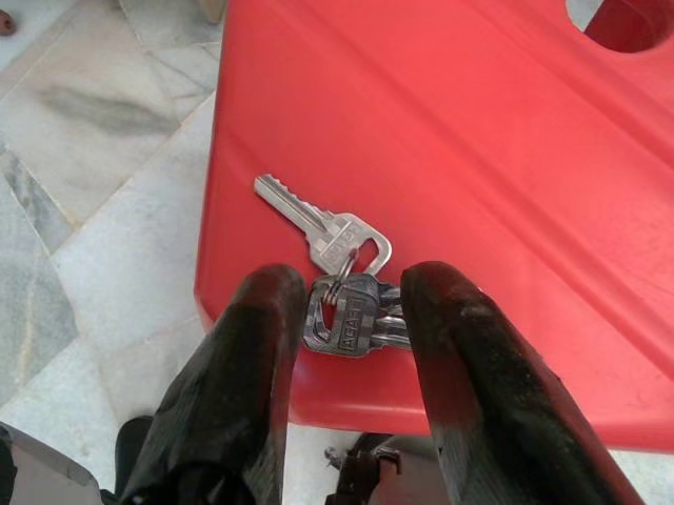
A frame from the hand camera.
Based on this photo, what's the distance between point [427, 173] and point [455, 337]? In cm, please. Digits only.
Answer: 8
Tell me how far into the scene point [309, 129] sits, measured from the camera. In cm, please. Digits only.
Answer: 14
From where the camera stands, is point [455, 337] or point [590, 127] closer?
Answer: point [455, 337]
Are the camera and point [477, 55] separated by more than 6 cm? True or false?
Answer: true
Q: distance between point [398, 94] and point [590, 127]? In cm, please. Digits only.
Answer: 6
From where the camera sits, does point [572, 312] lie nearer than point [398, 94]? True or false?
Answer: true
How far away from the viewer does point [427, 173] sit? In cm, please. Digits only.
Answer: 13
